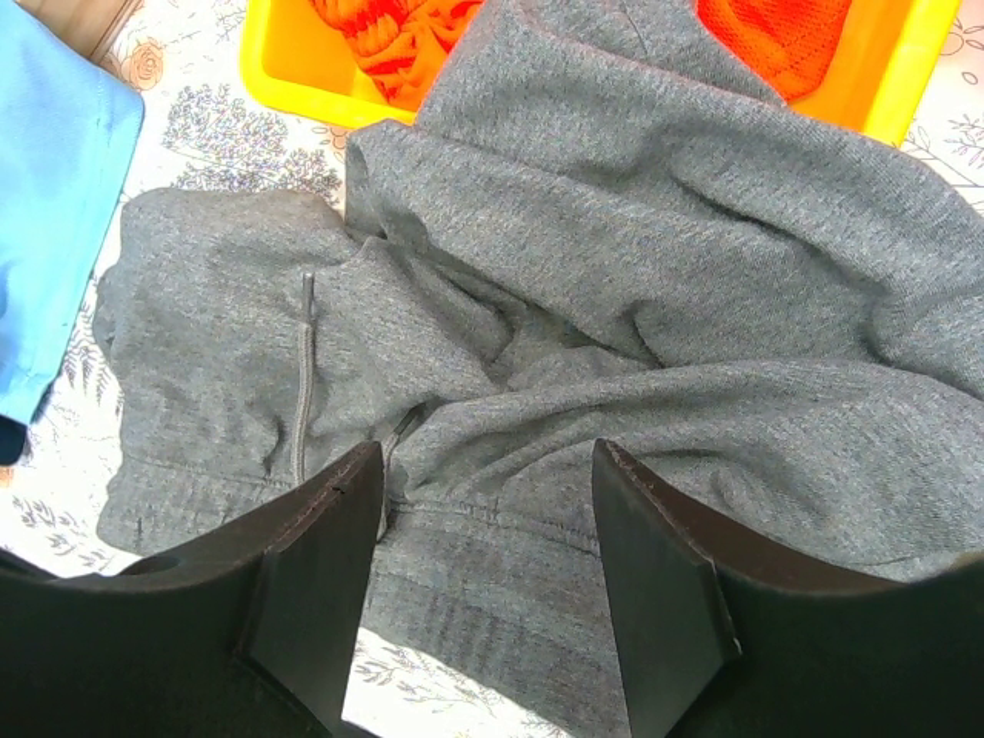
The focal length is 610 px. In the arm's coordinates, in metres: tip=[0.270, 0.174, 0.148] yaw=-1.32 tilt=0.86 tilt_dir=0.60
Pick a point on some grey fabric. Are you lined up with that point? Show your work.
Grey fabric: at (609, 245)
Spot straight below the gripper: (550, 422)
Offset right in the picture ~ 0.019 m
Offset up in the picture ~ 0.056 m
Picture right, in the arm's axes = (cos(yaw), sin(yaw)) = (cos(-1.32), sin(-1.32)) = (0.248, -0.969)
Picture up, in the arm's axes = (-sin(yaw), cos(yaw)) = (0.969, 0.248)
Move = offset right * picture right + offset up * picture up = 0.019 * (0.248, -0.969) + 0.056 * (0.969, 0.248) = (0.059, -0.005) m
New position = tip + move = (0.270, 0.174) + (0.059, -0.005) = (0.329, 0.169) m
Distance to move = sqrt(0.059**2 + (-0.005)**2) = 0.059 m
Lined up (within 0.02 m)? 0.059 >= 0.02, so no
